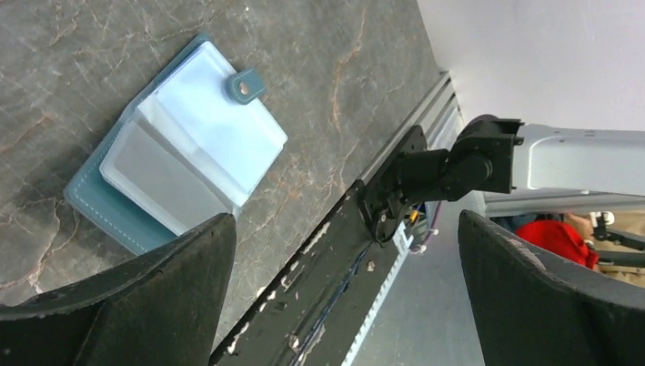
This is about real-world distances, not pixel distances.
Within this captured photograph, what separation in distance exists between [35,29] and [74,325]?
204 mm

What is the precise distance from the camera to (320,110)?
0.39 m

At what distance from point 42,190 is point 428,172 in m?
0.36

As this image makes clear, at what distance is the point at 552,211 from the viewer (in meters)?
0.72

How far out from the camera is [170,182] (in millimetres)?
232

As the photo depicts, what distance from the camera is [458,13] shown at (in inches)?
24.96

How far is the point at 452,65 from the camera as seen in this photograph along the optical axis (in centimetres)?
68.8

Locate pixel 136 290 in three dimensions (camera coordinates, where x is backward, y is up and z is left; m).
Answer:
(-0.083, -0.022, 0.038)

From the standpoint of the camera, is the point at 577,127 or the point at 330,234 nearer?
the point at 330,234

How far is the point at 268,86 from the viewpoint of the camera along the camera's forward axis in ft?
1.10

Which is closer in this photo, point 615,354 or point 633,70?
point 615,354

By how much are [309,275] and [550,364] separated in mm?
284

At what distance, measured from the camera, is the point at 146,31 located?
0.25 meters

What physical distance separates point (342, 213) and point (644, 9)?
52.3 centimetres

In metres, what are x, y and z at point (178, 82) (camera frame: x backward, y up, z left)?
(-0.253, 0.064, 0.090)

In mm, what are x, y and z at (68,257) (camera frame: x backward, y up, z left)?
(-210, -38, 129)

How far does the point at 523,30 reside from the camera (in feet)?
1.97

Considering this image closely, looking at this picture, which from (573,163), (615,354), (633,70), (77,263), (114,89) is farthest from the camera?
(633,70)

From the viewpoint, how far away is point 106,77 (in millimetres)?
232

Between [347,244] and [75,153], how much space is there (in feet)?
0.83

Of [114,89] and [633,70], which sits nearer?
[114,89]

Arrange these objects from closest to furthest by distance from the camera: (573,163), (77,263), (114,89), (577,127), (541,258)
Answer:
(541,258) < (77,263) < (114,89) < (573,163) < (577,127)

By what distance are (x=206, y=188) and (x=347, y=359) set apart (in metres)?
0.22
